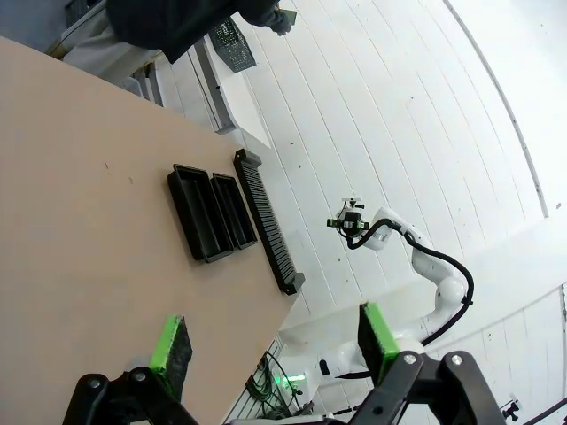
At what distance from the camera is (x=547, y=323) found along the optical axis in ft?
5.552

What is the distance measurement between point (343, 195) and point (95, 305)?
1.912 m

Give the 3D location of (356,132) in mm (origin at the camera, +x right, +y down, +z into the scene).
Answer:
(504, -571, 2081)

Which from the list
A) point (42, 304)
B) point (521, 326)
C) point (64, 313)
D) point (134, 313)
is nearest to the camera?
point (42, 304)

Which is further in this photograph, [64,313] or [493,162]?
[493,162]

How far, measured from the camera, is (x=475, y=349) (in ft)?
6.019

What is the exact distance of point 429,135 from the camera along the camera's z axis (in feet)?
6.505

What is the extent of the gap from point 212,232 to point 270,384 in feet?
1.890

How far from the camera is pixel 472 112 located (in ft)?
6.215

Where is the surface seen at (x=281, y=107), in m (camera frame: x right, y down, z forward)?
(-0.006, -0.777, 2.196)

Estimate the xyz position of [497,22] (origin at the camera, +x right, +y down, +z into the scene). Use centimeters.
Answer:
(168.2, -151.6, 175.3)

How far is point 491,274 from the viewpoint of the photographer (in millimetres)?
1811

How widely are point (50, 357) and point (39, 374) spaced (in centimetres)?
2.3

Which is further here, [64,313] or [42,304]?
[64,313]

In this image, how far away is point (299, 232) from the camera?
7.103ft

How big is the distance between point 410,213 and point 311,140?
83.5cm

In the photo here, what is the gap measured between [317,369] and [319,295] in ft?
3.732

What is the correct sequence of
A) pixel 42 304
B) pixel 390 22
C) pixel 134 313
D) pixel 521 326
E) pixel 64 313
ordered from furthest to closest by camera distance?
pixel 390 22 > pixel 521 326 > pixel 134 313 > pixel 64 313 > pixel 42 304

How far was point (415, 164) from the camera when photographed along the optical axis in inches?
78.75

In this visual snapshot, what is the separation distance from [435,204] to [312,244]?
0.881 m

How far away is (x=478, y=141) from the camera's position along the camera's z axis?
74.44 inches

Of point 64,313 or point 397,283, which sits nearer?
point 64,313

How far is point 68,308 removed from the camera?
26.8 centimetres
